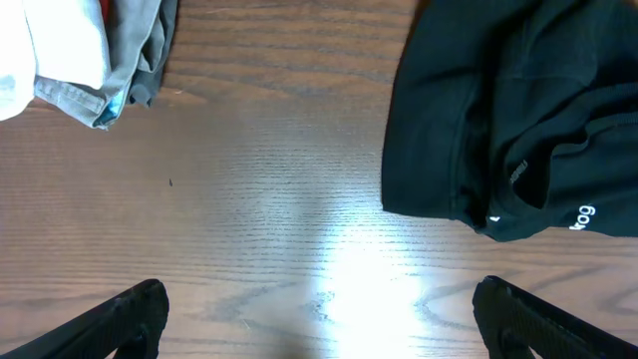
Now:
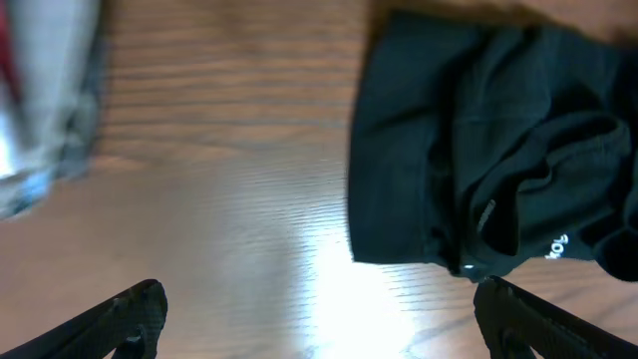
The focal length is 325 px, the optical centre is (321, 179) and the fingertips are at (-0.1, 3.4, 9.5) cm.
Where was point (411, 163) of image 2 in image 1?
[450, 121]
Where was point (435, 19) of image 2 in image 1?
out of view
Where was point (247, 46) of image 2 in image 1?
out of view
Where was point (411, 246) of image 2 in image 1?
[439, 200]
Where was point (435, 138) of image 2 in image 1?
[476, 97]
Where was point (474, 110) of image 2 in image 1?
[517, 68]
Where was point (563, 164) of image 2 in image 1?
[603, 133]
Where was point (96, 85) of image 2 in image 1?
[167, 19]
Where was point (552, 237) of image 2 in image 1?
[580, 206]
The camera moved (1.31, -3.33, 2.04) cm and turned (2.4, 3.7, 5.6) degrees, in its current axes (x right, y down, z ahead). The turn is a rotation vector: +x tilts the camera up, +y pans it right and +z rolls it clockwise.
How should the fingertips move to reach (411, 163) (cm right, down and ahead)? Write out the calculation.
Match in image 1: (450, 121)
Lens distortion: small
With the camera's turn undone = (450, 121) rotated by (-2.4, -3.7, -5.6) degrees = (420, 125)
Parallax in y = 125 − 163 = -38 px
Pixels from centre = 125 − 179 = -54 px
Depth = (focal length × move down − pixels from centre × move ahead) / parallax = (325 × (-3.33) − (-54) × 2.04) / (-38) = (-1082.25 − (-110.16)) / (-38) = -972.09 / (-38) = 25.6 cm
Right of the camera = (x − centre x) × depth / focal length = (411 − 321) × 25.6 / 325 = 7.1 cm
Down from the camera = (y − centre y) × depth / focal length = (163 − 179) × 25.6 / 325 = -1.3 cm
Offset = (right, down, depth) − fingertips = (7.1, -1.3, 25.6) − (-0.1, 3.4, 9.5) = (7.2, -4.7, 16.1) cm
If I closed now, would that point be between the fingertips? no
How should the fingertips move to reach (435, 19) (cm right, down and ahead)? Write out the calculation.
Match in image 1: out of view, so can't triangulate
Depth by eye ≈ 22.4 cm
Right of the camera ≈ 7.9 cm
Down from the camera ≈ -11.2 cm
Offset = (right, down, depth) − fingertips = (7.9, -11.2, 22.4) − (-0.1, 3.4, 9.5) = (8.0, -14.6, 12.9) cm
If I closed now, would that point be between the fingertips? no
